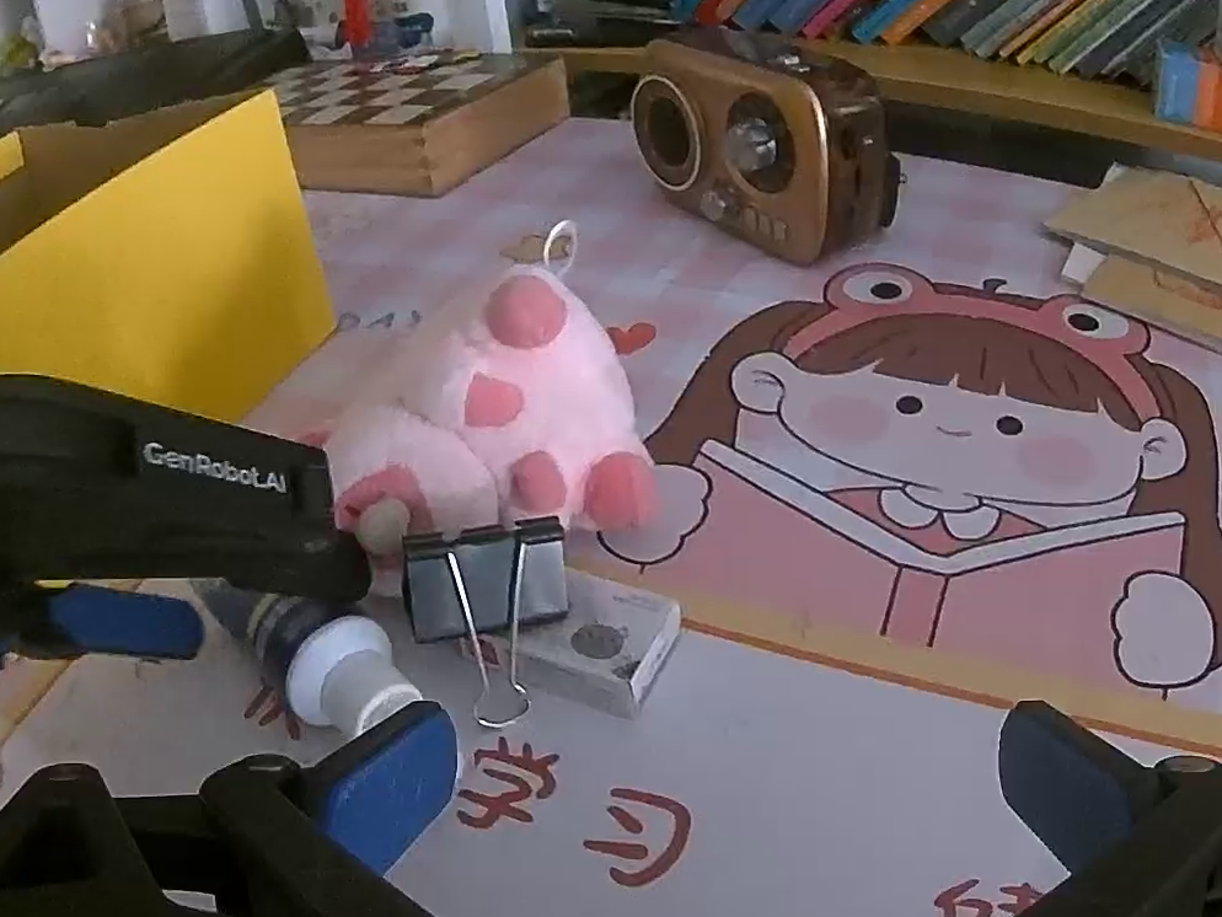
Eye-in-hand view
[request] Seen from the camera, does reaching the brown retro radio at (760, 134) from its left put the hand between the large binder clip at (494, 578) and the brown retro radio at (760, 134)?
[reply] Yes
[request] Shooting from very close at one fixed distance, which of the small white box at (604, 655) or the brown retro radio at (760, 134) would need more photos stitched together to cover all of it?
[reply] The brown retro radio
[request] The arm nudges the brown retro radio at (760, 134) directly toward the large binder clip at (494, 578). In which image direction does the brown retro radio at (760, 134) move, right or left?
[reply] Left
